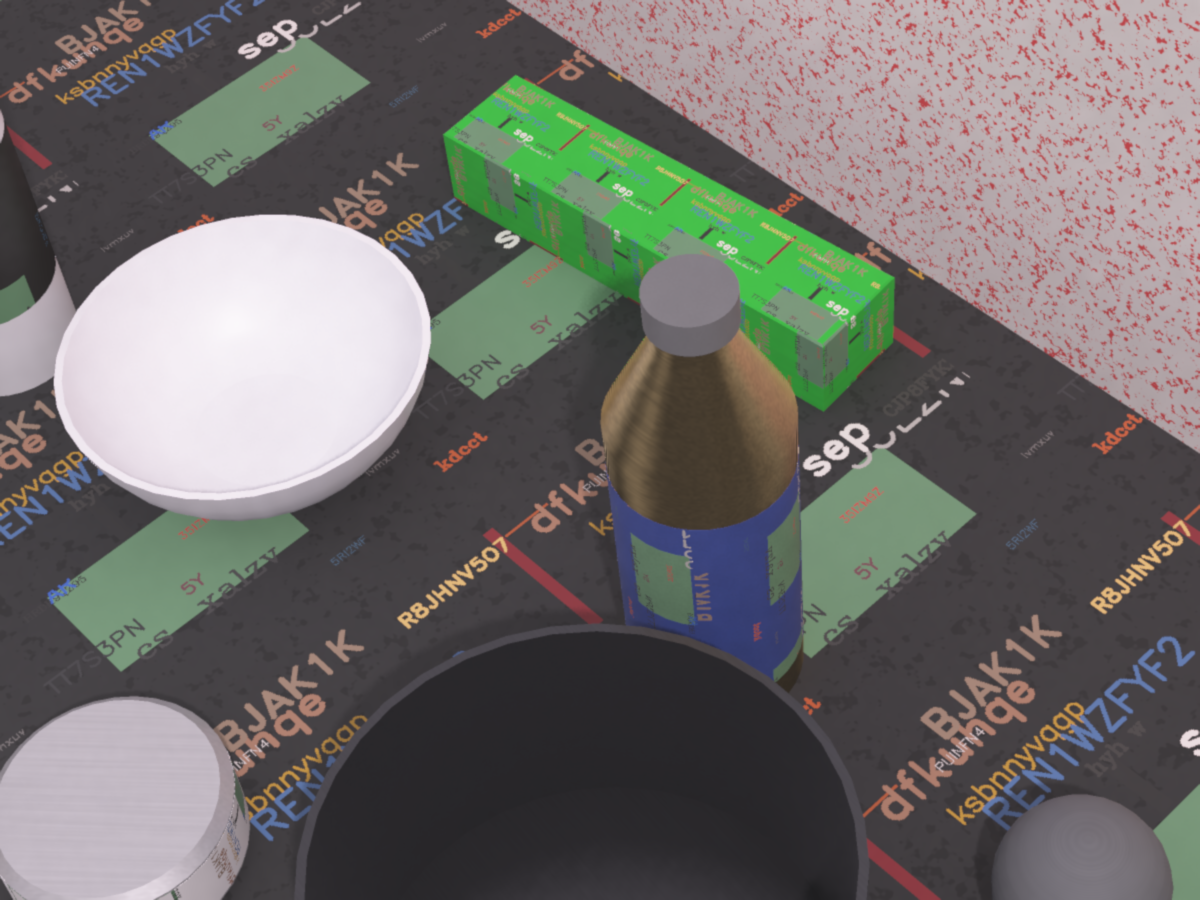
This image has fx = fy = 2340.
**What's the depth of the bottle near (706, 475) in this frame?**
~0.722 meters

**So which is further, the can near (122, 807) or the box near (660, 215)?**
the box

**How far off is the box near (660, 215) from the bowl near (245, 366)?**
~0.179 meters

